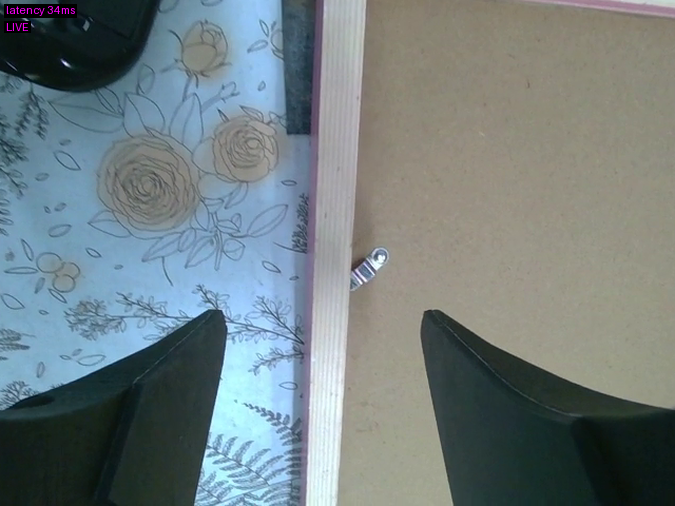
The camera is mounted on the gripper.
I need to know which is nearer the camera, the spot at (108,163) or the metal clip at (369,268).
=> The spot at (108,163), by the look of it.
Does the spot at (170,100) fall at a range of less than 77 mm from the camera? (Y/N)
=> N
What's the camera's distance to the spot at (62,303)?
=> Around 185 mm.
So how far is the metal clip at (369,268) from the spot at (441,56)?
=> It's about 94 mm.
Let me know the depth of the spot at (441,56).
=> Its depth is about 189 mm.
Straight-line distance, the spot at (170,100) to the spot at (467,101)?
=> I get 123 mm.
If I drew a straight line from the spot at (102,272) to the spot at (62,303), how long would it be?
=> Roughly 21 mm.
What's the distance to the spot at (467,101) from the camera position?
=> It's 196 mm away.
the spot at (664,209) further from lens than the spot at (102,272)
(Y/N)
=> Y
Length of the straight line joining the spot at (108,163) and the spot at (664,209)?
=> About 260 mm.
